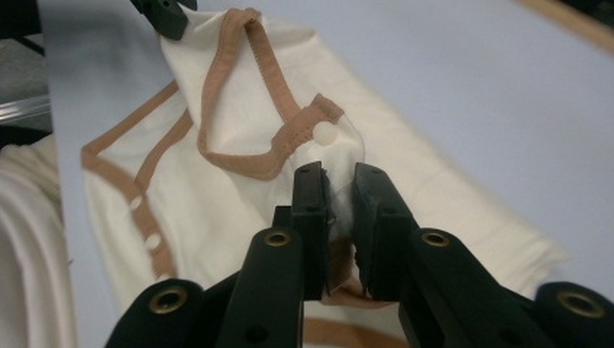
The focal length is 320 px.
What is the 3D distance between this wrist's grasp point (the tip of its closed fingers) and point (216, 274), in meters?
0.098

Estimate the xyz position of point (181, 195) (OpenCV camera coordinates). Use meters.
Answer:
(-0.080, 0.014, 0.202)

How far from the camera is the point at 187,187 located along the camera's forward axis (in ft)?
0.673

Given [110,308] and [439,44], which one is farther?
[439,44]

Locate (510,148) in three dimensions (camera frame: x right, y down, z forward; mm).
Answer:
(154, -19, 236)

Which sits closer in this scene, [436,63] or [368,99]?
[368,99]

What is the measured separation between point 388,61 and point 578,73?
0.181 meters

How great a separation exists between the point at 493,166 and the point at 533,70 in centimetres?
14.1

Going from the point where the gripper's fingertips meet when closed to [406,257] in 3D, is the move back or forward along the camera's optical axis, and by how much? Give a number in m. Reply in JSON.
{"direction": "back", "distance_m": 0.040}

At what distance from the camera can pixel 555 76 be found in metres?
0.292

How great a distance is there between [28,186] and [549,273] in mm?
374

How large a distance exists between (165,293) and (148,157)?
0.595 ft

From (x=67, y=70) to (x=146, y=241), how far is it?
193mm

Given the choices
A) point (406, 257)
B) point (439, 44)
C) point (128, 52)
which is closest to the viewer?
point (406, 257)

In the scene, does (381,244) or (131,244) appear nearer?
(381,244)

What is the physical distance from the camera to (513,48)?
1.034 ft

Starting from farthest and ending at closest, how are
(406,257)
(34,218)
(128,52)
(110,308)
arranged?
(128,52), (34,218), (110,308), (406,257)

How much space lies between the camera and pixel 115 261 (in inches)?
6.87

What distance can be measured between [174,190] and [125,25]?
0.213 metres

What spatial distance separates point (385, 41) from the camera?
0.312 m

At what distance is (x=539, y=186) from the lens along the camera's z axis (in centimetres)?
21.8

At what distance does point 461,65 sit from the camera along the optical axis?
294 mm

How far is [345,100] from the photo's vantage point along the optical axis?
258 millimetres

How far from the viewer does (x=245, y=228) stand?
0.626ft

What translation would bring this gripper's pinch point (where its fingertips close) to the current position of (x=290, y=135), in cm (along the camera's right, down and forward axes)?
(-1.5, -2.2, 1.4)

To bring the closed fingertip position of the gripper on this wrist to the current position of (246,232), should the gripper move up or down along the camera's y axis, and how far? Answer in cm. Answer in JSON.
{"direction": "down", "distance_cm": 2.9}

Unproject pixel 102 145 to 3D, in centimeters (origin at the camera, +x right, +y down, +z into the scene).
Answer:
(-14.5, -2.0, 22.2)
